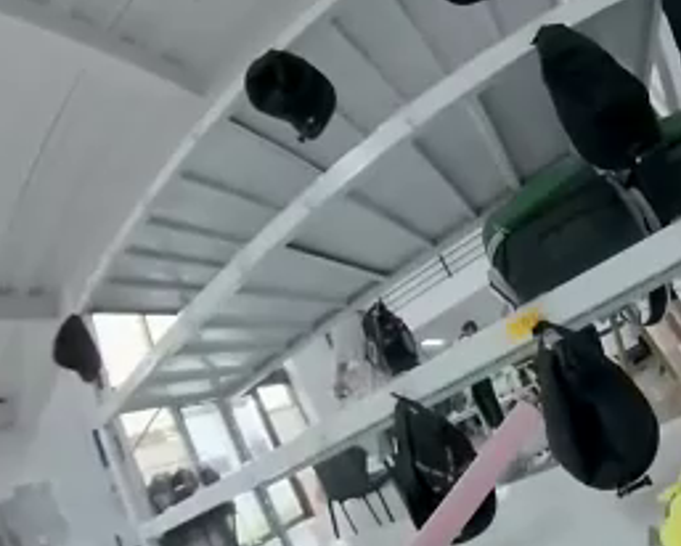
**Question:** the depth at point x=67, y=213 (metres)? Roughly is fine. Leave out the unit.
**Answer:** 2.3

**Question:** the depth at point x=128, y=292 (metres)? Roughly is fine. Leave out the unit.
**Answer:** 1.5

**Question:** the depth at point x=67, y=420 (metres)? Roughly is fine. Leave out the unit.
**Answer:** 3.9

